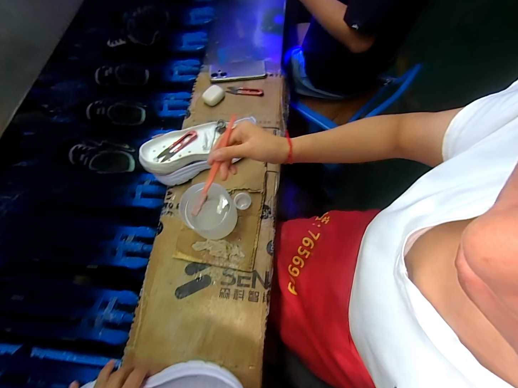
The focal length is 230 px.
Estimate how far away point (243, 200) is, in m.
0.492
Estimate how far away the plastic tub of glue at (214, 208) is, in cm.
45.7
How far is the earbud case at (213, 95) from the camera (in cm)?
62.5
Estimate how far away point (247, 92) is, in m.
0.634
